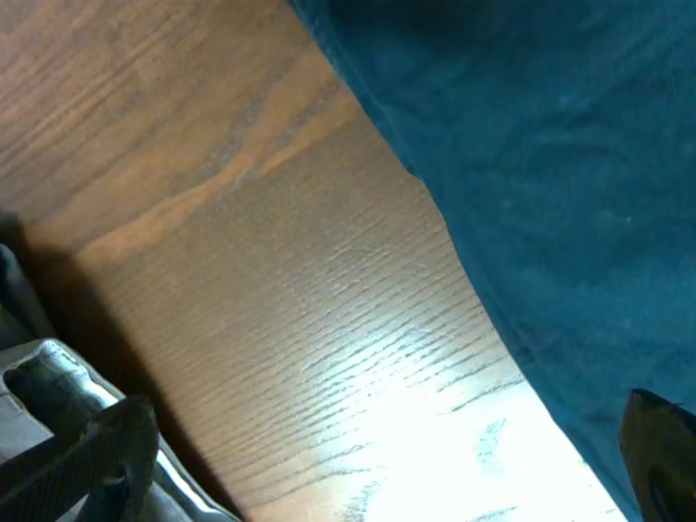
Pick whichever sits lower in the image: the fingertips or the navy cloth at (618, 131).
the fingertips
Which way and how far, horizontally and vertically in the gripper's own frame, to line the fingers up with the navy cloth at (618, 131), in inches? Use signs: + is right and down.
[4.3, -1.4]
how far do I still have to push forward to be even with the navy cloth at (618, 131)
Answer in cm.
15.4
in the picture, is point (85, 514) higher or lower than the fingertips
lower
